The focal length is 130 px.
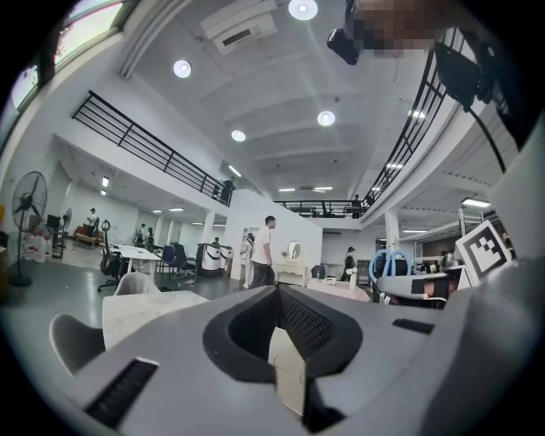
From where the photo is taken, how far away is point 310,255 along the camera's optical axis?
12.291 feet

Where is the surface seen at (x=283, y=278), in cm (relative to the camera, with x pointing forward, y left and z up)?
(368.1, -26.0, -179.3)

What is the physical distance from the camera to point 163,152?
2.699 metres

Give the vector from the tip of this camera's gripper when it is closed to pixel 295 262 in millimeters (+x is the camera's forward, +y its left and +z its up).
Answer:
(3615, -609, -1239)

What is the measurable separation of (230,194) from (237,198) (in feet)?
1.637

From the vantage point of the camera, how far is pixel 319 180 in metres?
6.765

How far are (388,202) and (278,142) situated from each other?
184.25 inches

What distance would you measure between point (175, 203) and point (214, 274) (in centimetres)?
301.9

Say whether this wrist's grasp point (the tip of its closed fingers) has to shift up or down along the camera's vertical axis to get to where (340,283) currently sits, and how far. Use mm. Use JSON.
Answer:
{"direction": "down", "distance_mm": 869}

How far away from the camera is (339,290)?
1.299 metres

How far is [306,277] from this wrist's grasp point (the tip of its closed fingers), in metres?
3.842

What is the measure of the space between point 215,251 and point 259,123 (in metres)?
5.004

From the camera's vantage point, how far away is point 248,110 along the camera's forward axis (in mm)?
3793

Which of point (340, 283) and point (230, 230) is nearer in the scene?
point (340, 283)

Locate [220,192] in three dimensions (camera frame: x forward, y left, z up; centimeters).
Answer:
(509.0, 225.1, 114.0)

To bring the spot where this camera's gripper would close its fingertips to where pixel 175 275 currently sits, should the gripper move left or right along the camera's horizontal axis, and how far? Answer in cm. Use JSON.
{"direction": "left", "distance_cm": 270.6}

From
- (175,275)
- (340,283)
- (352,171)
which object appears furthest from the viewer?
(352,171)

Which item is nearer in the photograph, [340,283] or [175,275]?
[340,283]

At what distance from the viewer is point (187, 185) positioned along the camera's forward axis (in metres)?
3.575

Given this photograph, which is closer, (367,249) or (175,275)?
(175,275)

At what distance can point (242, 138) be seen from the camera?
13.325 feet

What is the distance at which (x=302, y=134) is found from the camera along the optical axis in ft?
14.805

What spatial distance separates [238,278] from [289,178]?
571.6 cm

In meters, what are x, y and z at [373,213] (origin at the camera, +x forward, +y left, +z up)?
(3.415, -3.076, 0.207)

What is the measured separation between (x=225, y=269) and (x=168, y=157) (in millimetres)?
3962

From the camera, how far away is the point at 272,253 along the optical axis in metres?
4.061

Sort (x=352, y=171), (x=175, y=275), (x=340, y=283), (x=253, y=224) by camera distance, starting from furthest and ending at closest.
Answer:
(x=352, y=171)
(x=253, y=224)
(x=175, y=275)
(x=340, y=283)
